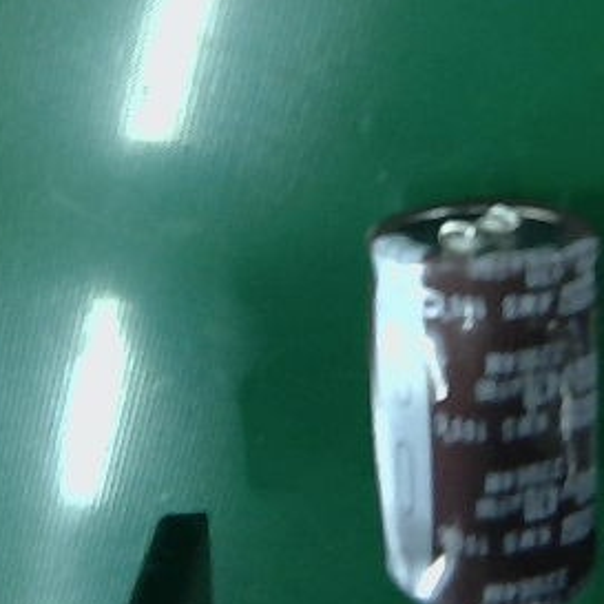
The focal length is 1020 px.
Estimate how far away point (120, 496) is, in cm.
16.9
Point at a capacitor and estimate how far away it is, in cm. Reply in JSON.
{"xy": [487, 412], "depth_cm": 12.4}
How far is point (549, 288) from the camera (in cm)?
12.6
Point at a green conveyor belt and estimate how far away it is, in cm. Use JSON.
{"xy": [56, 105], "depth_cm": 15.4}
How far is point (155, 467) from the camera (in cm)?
16.7
